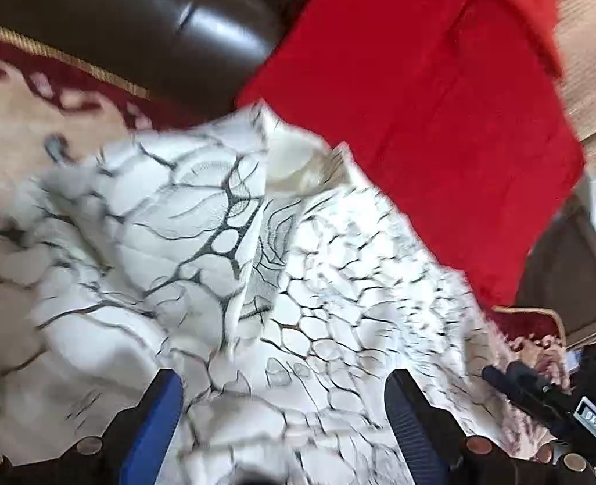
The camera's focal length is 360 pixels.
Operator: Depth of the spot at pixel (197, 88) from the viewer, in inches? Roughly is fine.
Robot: The depth is 14 in.
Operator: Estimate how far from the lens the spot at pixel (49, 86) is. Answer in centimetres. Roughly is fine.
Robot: 24 cm or so.
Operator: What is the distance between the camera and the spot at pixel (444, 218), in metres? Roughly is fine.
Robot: Maybe 0.61 m.
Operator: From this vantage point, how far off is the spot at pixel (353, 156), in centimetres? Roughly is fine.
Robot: I'd estimate 47 cm.
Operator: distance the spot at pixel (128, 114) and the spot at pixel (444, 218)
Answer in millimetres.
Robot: Looks like 532 mm.
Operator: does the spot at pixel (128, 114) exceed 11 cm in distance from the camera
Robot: yes
